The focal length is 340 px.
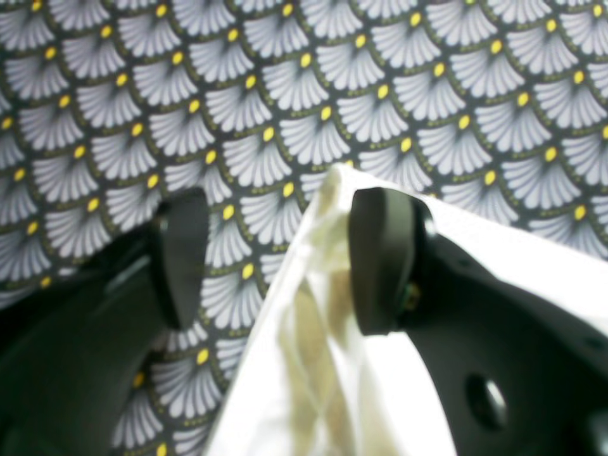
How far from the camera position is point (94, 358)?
0.215 feet

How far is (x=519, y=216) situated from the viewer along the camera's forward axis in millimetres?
154

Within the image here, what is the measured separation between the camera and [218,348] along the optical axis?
0.143 m

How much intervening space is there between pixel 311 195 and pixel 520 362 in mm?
105

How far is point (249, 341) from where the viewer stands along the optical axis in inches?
5.66

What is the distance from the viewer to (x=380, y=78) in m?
0.162

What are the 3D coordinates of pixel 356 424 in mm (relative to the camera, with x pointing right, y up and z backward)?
(20, -74, -129)

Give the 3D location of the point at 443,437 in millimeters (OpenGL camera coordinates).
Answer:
(47, -72, -119)

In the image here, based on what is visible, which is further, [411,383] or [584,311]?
[584,311]

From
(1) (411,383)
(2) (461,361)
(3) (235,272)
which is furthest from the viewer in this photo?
(3) (235,272)

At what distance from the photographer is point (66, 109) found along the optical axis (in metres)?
0.157

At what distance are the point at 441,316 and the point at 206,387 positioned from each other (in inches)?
4.08

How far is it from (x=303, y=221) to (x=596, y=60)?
155 mm

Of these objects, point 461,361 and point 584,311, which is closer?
point 461,361

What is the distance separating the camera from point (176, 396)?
13.8 centimetres

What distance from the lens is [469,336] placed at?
7.4cm

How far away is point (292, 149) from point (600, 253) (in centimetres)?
14.0

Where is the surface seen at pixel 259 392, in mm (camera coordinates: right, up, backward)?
(-18, -67, -138)

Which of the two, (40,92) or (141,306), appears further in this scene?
(40,92)

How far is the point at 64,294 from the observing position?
0.062m

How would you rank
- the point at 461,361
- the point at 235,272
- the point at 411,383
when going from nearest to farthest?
1. the point at 461,361
2. the point at 411,383
3. the point at 235,272

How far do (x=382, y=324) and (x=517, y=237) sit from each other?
0.097 m

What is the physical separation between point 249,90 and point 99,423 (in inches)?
5.52
